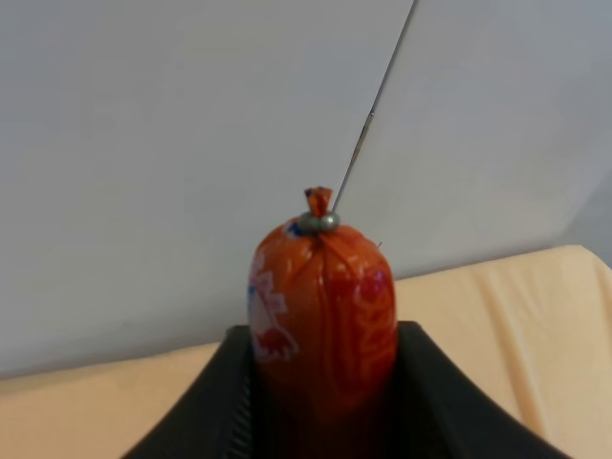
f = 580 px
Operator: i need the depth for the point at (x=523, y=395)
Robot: Its depth is about 56.5 centimetres.
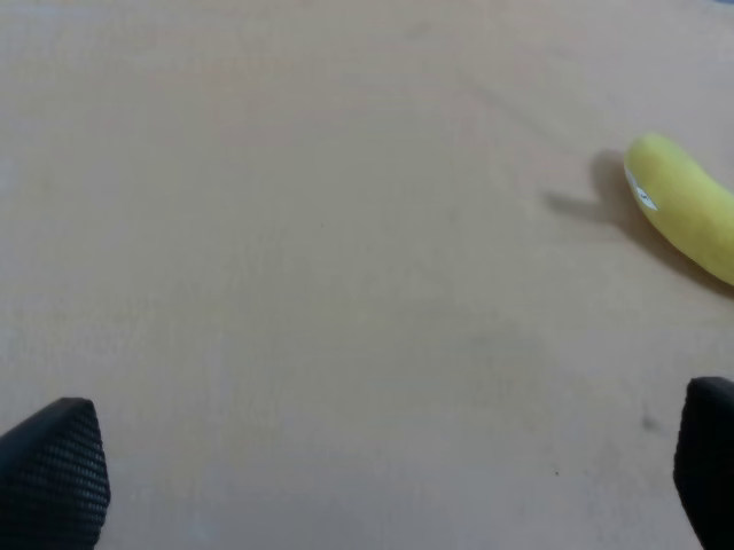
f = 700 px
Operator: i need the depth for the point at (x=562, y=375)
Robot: Its depth is about 41.0 centimetres.
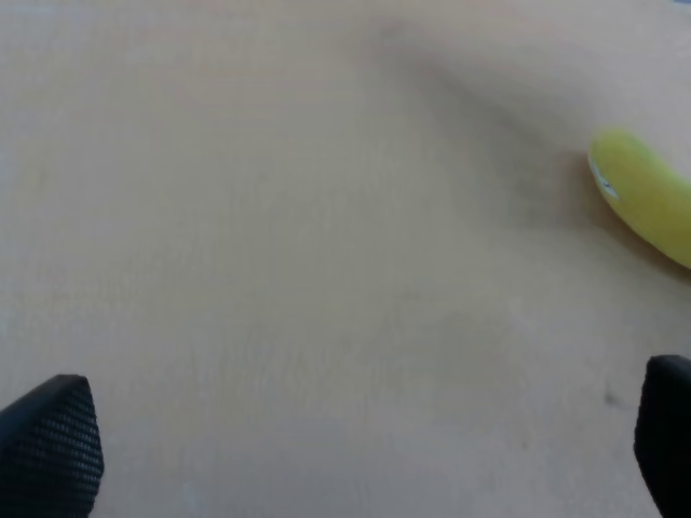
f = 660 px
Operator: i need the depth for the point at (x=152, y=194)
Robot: Its depth is about 44.7 centimetres.
